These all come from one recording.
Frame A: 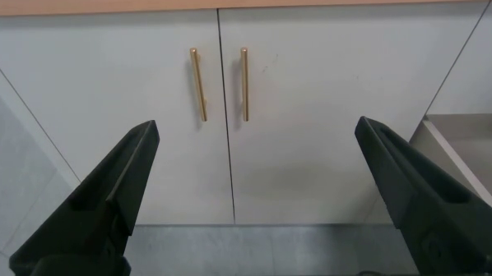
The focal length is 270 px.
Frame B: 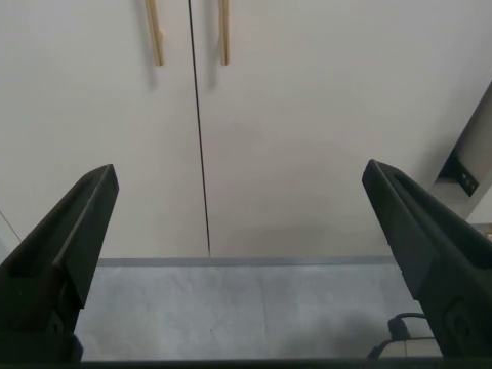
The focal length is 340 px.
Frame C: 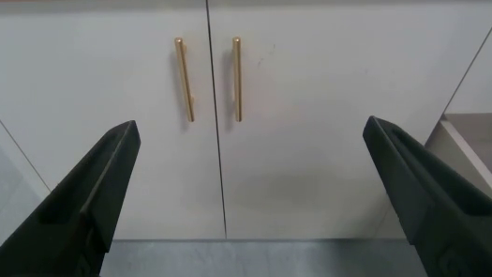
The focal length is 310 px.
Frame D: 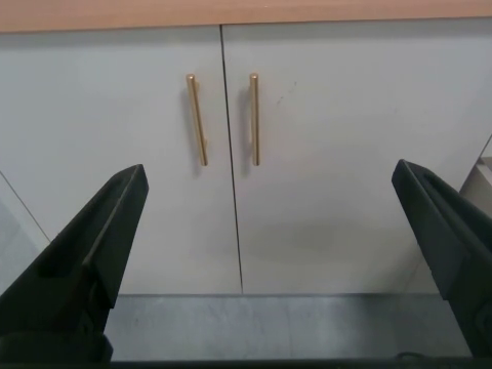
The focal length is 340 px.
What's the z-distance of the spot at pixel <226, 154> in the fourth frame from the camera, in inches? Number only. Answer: 20.3
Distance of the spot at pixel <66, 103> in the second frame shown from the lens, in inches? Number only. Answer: 17.3
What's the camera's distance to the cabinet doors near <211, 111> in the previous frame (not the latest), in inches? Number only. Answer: 20.2
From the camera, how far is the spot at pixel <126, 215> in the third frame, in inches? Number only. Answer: 28.1
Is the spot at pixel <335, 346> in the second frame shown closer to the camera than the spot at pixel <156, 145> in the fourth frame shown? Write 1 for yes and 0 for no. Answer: 0
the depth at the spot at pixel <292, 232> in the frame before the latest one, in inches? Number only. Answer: 31.4
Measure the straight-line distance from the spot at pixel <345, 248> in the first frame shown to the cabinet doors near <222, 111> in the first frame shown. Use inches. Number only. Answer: 25.2
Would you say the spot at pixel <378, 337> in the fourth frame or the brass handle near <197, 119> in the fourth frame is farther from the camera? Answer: spot at pixel <378, 337> in the fourth frame
